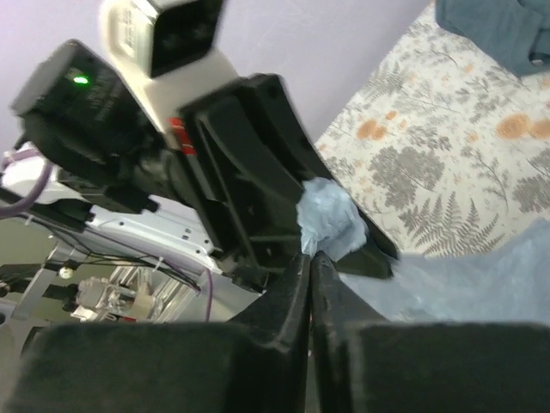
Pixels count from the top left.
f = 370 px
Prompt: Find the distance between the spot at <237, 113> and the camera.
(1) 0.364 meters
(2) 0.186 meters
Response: (2)

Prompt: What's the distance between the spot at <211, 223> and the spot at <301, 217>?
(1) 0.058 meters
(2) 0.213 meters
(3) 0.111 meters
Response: (1)

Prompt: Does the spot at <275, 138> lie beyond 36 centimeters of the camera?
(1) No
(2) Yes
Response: (1)

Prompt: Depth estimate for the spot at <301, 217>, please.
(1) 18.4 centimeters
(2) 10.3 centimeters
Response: (1)

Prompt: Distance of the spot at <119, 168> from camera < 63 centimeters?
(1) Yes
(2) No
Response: (1)

